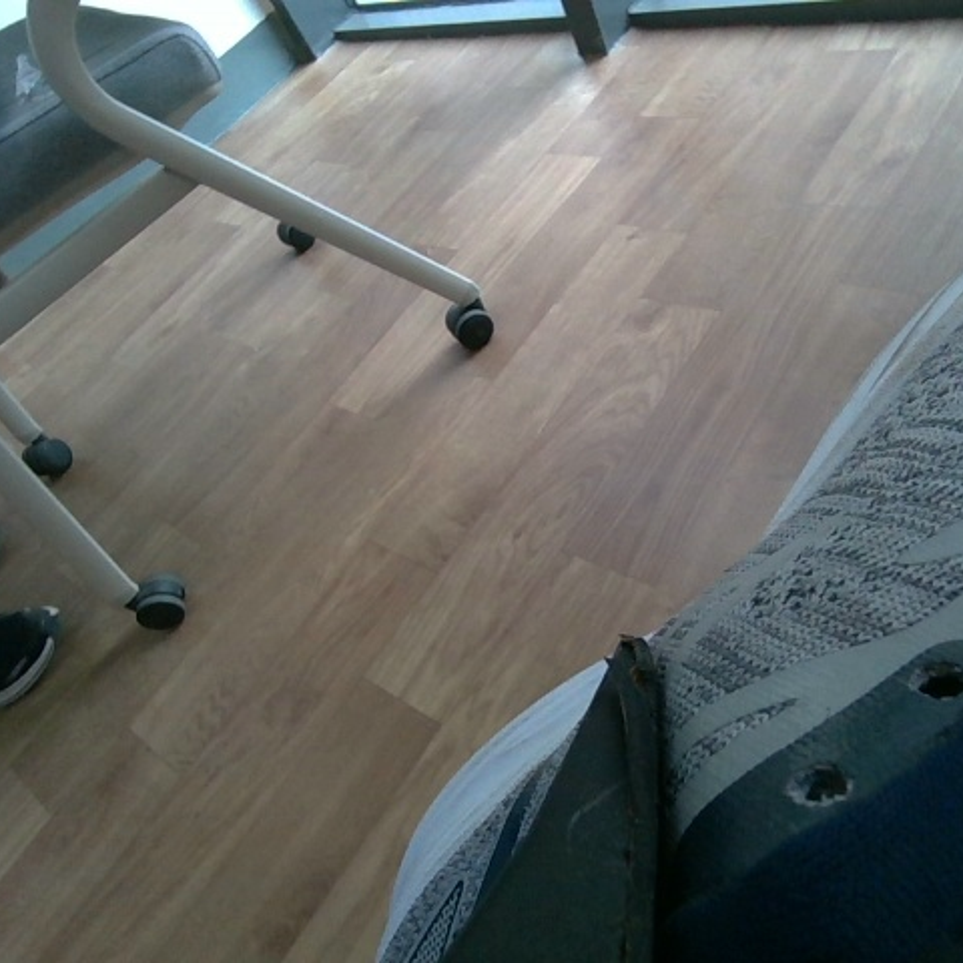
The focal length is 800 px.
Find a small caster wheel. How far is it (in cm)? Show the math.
Position in the image: (468, 319)
Opposite edges: (457, 305), (484, 345)
Apparent span = √((484 - 457)² + (345 - 305)²) = 48 px
Physical span ≈ 5.8 cm
Depth = focal length × physical span / apparent span = 800 × 5.8 / 48 = 96.7 cm
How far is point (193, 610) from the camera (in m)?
0.885
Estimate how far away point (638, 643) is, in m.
0.104
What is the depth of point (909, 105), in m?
1.019
